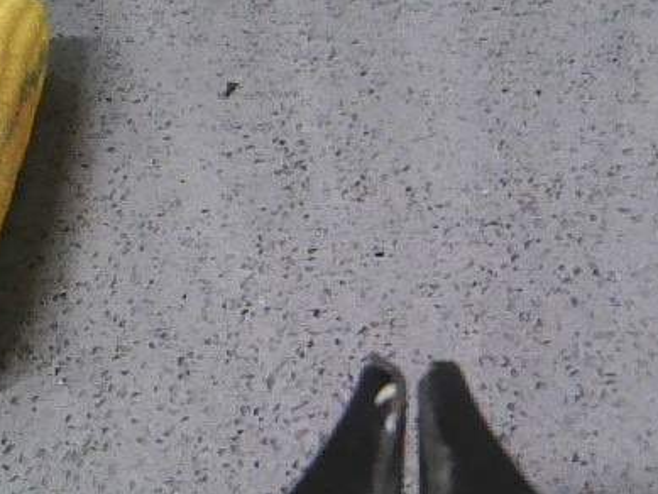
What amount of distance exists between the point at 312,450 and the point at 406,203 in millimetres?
84

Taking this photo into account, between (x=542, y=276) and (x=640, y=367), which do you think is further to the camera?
(x=542, y=276)

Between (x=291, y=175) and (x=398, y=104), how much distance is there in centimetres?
4.7

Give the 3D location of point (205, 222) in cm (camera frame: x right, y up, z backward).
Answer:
(-3.9, 0.8, -26.6)

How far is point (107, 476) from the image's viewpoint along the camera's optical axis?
217mm

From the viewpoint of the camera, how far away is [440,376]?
10.9 centimetres

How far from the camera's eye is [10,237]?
0.27 meters

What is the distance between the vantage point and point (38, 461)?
0.732ft

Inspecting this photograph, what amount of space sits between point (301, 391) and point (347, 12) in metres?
0.17

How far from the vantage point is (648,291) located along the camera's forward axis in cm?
22.5

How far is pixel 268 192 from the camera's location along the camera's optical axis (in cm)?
27.0

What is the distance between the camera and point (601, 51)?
0.29 meters

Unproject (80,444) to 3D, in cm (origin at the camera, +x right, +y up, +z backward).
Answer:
(-6.3, -5.0, -22.4)

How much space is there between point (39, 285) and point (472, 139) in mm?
142

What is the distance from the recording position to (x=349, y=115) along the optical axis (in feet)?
0.94

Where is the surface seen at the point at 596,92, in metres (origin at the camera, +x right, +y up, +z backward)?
(0.093, 0.054, -0.278)

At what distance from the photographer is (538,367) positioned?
0.22 m

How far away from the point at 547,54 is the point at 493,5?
3.7 cm

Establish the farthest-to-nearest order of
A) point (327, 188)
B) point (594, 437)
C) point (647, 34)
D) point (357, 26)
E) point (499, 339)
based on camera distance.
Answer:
point (357, 26) → point (647, 34) → point (327, 188) → point (499, 339) → point (594, 437)

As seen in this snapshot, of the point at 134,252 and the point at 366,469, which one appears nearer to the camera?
the point at 366,469

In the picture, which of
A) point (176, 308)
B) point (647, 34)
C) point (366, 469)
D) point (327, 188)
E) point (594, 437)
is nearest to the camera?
point (366, 469)

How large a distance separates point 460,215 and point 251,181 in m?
0.07
